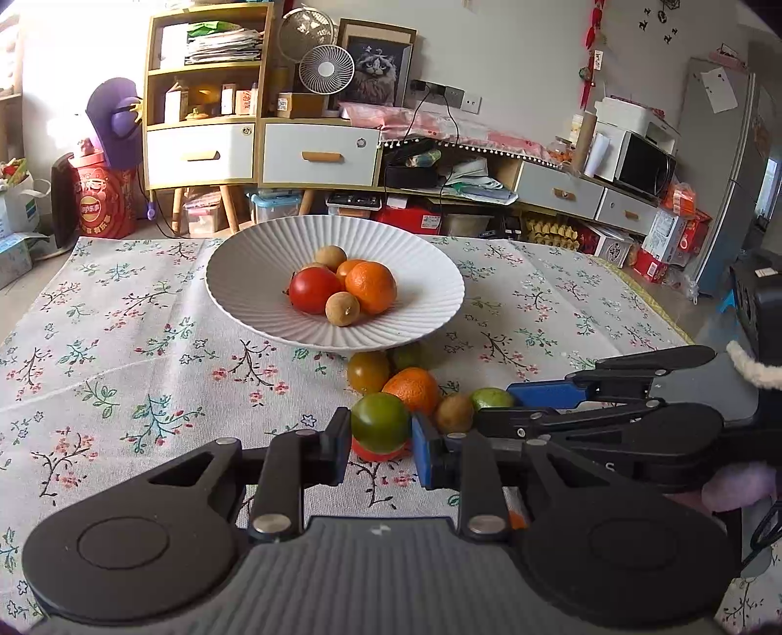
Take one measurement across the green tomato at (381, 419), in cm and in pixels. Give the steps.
True size ≈ 2.6 cm
Edges: (381, 392), (381, 455)
Size in the image = 455 - 392 = 63 px
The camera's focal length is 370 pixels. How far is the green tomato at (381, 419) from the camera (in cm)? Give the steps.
Depth = focal length · true size / size in the image = 370 · 2.6 / 63 = 15.3 cm
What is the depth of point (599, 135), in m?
1.155
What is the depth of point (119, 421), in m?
0.183
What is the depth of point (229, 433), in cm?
19.8
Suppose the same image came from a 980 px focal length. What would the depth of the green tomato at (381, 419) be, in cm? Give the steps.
Depth = focal length · true size / size in the image = 980 · 2.6 / 63 = 40.4 cm
